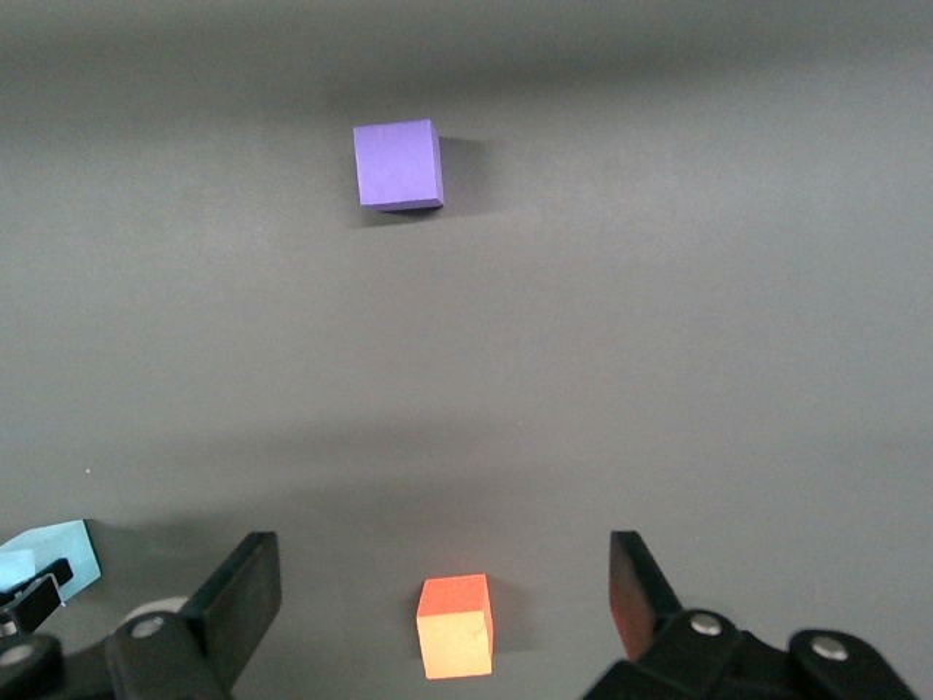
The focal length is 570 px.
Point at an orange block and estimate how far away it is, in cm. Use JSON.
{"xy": [455, 616], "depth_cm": 49.4}
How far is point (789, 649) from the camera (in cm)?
10.3
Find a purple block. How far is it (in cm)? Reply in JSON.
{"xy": [397, 153], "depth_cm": 43.7}
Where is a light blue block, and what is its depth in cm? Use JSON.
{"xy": [37, 547], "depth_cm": 50.8}
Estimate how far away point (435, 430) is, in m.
0.528
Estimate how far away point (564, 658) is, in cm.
55.9
